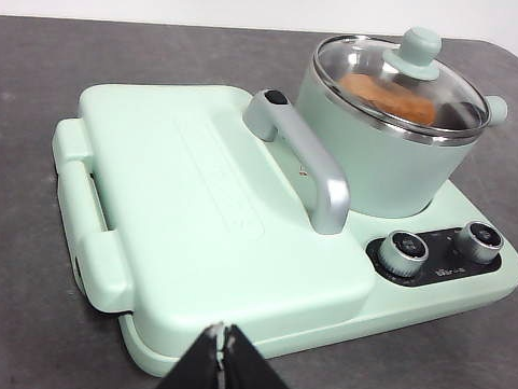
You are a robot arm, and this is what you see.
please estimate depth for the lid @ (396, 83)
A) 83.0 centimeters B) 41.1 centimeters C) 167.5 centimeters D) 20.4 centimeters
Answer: B
